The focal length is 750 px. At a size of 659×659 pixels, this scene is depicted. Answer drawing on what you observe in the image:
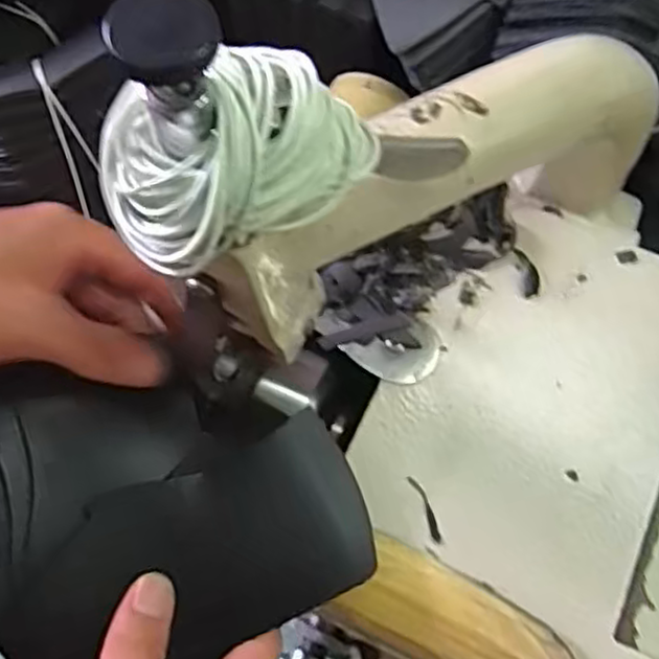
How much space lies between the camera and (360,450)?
1.116 feet

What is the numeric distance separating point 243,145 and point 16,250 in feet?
0.488

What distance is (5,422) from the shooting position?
1.053 feet

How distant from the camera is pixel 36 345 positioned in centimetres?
28.6

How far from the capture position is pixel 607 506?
0.328 meters

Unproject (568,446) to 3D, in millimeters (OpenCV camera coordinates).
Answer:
(108, 51, 338)

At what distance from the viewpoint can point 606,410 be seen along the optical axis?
0.343m

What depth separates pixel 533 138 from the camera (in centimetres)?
27.5

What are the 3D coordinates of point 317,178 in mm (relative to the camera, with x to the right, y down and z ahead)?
(-3, -40, 195)

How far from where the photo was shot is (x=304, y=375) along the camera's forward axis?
35.9 cm

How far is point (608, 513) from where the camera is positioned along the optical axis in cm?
32.7

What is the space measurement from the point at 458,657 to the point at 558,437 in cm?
10.3

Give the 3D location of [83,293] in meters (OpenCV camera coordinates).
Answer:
(-0.108, -0.017, 0.333)

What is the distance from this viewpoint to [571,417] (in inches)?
13.46
